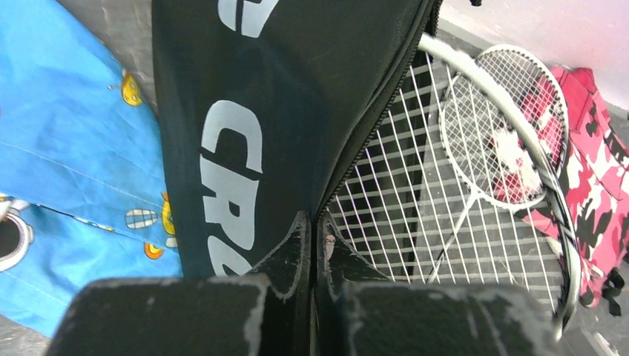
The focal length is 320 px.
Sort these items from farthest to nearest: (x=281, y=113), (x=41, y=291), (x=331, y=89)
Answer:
(x=41, y=291)
(x=281, y=113)
(x=331, y=89)

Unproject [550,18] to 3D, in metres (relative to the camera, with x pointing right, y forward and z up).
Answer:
(0.312, 0.428, 0.216)

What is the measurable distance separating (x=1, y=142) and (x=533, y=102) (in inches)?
23.00

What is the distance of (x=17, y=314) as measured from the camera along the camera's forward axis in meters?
0.203

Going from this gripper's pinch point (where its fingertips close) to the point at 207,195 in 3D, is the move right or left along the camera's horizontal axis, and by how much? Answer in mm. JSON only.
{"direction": "left", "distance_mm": 70}

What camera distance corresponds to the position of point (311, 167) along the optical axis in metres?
0.144

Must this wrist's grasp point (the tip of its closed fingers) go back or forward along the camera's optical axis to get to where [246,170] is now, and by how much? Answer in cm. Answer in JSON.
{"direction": "forward", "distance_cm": 2.8}

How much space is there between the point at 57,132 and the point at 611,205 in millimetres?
714

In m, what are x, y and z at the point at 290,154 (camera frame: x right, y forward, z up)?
(-0.014, 0.154, 0.012)

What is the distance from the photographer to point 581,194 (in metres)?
0.473

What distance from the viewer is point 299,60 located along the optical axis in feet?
0.450

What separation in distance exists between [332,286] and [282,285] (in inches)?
0.44

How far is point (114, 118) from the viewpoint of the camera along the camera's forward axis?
9.23 inches

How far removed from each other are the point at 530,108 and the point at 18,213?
0.571 meters

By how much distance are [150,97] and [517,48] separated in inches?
19.71

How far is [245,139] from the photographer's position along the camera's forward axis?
0.172 meters

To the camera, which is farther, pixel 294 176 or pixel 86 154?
pixel 86 154

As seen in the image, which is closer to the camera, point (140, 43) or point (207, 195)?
point (207, 195)

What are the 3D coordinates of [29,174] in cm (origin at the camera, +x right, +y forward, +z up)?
(-18.3, 20.0, 0.3)

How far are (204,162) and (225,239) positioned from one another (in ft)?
0.164

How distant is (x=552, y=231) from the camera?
1.473 ft

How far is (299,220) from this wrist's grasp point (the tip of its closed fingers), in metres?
0.024

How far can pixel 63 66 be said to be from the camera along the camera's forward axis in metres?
0.225

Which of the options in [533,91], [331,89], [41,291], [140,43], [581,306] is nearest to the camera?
[331,89]

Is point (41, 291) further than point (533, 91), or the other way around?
point (533, 91)

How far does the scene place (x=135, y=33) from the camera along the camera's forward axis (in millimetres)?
267

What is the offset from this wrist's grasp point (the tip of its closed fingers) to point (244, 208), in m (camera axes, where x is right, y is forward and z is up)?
(-0.042, 0.037, 0.001)
